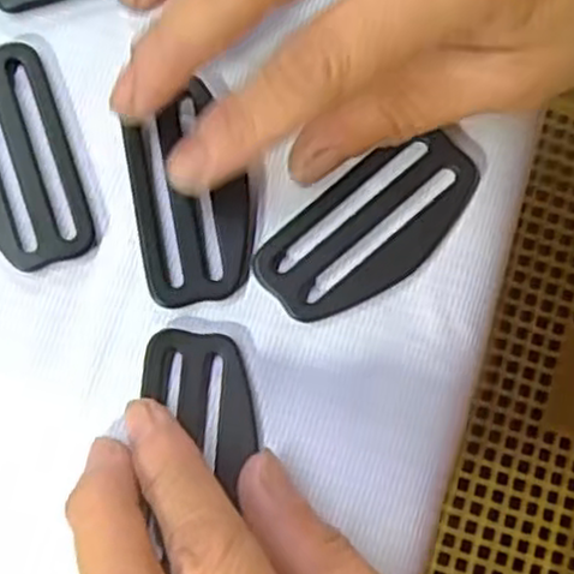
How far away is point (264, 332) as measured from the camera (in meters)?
0.210

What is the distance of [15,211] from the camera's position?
0.680 feet

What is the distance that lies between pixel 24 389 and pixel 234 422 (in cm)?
5.4

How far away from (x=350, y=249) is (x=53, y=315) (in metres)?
0.075

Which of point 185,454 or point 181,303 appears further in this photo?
point 181,303

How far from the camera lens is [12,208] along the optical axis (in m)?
0.208

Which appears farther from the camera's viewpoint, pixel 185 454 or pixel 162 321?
pixel 162 321

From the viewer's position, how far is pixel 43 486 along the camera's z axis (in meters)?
0.209

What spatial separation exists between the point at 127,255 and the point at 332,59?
0.227 feet

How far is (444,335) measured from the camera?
0.216 meters

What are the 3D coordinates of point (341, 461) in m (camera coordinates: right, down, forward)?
(0.012, 0.041, 0.205)

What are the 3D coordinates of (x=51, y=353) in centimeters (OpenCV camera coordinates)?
(-5.9, 1.7, 20.9)

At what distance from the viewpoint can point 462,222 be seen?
0.220 meters

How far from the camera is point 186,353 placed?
206 mm

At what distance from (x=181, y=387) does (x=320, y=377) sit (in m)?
0.033

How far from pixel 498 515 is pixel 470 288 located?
177 millimetres

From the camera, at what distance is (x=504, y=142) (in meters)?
0.223

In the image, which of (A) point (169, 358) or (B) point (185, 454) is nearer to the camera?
(B) point (185, 454)

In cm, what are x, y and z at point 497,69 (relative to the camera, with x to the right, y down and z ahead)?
(4.6, -4.8, 19.7)

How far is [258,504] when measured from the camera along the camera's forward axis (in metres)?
0.186

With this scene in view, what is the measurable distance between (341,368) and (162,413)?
45mm
